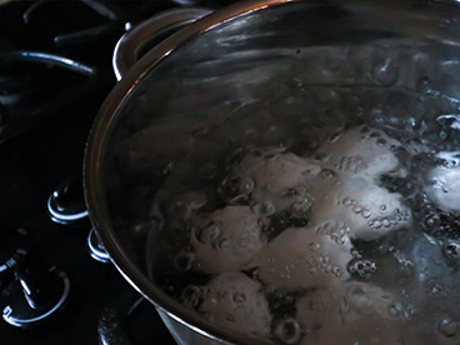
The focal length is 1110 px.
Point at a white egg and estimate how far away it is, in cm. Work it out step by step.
Position in the image: (350, 320)
Edge pixels: (296, 314), (400, 326)
Apparent size = √((400 - 296)² + (326 - 314)²) = 105 px
True size ≈ 5.4 cm
Depth = focal length × true size / apparent size = 1110 × 5.4 / 105 = 57.1 cm
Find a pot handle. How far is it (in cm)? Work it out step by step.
Position in the image: (150, 35)
Edge pixels: (111, 63), (205, 8)
Apparent size = √((205 - 111)² + (63 - 8)²) = 109 px
True size ≈ 6.0 cm
Depth = focal length × true size / apparent size = 1110 × 6.0 / 109 = 61.1 cm
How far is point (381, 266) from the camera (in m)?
0.62
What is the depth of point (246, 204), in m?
0.66
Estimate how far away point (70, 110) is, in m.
0.70
